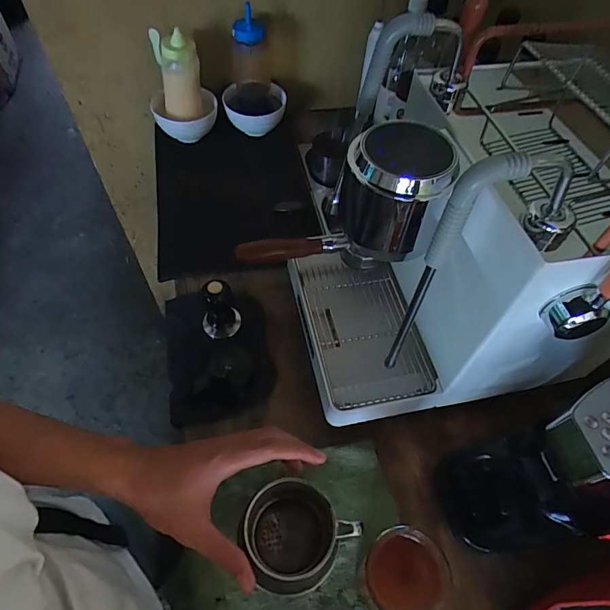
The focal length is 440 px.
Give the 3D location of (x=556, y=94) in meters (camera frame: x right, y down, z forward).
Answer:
(0.293, -0.244, 0.506)

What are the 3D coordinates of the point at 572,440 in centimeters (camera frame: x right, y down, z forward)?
(28.7, 14.5, 46.7)

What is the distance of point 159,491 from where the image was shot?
1.098ft

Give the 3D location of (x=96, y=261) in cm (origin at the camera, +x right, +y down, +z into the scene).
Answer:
(-79.3, -16.4, 165.4)

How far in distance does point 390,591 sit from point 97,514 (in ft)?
0.944

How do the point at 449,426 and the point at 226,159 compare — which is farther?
the point at 226,159

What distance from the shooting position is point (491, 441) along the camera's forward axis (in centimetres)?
55.0

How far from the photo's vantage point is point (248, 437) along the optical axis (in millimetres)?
359

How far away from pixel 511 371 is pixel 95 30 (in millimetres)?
802

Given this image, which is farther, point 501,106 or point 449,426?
point 449,426

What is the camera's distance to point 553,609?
397mm

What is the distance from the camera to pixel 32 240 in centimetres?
165.0

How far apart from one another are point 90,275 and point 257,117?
3.523 feet

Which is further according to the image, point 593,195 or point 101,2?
point 101,2

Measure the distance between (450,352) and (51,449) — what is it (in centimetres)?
43.5

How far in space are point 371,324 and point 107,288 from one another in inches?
49.77

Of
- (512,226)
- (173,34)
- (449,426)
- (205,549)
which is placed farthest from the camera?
(173,34)

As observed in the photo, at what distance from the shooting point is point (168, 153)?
934 mm

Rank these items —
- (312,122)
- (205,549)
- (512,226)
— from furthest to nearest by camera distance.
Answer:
(312,122) → (512,226) → (205,549)

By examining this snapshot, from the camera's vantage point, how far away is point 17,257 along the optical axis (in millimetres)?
1582

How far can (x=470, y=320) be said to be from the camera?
50.5 centimetres

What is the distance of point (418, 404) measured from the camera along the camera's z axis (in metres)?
0.556

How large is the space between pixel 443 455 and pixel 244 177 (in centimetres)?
73.6
